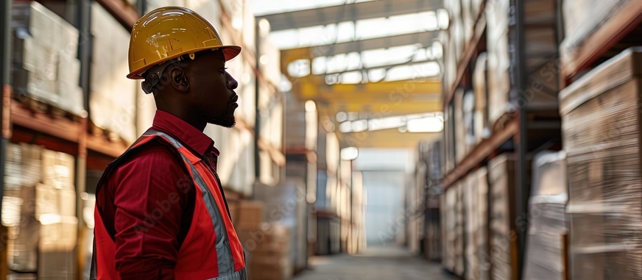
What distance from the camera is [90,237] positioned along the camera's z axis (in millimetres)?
5120

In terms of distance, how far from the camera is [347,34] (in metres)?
17.0

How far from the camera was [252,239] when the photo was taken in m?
9.43

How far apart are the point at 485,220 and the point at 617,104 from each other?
4.31 metres

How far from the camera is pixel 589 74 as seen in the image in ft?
12.4

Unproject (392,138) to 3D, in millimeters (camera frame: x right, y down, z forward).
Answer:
(3060, -63, 30814)

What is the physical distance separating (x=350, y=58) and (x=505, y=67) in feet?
42.8

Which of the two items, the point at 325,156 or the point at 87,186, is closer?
the point at 87,186

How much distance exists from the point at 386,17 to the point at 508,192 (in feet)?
33.3

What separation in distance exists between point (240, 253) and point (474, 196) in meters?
7.12

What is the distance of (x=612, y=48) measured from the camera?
415 centimetres

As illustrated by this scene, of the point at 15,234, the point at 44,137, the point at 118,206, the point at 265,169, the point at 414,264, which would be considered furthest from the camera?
the point at 414,264

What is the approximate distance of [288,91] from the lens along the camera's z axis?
1799cm

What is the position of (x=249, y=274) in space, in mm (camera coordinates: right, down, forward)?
(-932, 1750, 9437)

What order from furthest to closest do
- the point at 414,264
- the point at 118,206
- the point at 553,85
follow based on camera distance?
the point at 414,264 > the point at 553,85 > the point at 118,206

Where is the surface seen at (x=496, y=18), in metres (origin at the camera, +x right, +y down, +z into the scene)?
(1.63, -1.13, 6.71)

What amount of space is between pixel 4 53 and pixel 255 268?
6004mm

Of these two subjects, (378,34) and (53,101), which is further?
(378,34)

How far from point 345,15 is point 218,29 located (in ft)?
24.8

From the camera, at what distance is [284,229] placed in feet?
32.4

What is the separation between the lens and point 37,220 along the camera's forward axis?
426 cm

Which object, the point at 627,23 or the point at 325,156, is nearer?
the point at 627,23

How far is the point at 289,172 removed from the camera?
15269mm
